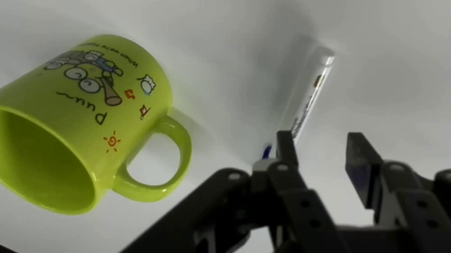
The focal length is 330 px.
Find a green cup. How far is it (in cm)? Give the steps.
Location: (84, 125)
Edge pixels: (42, 65), (110, 190)
Size in the image = sqrt((110 - 42)^2 + (190 - 65)^2) = 142 px
Actual size: about 8.6 cm
Distance = focal length * actual size / size in the image = 330 * 8.6 / 142 = 20.0 cm
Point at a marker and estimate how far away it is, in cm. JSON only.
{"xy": [304, 97], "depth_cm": 23.7}
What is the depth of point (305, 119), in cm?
24.9
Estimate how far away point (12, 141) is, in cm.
22.1
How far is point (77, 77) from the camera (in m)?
0.20
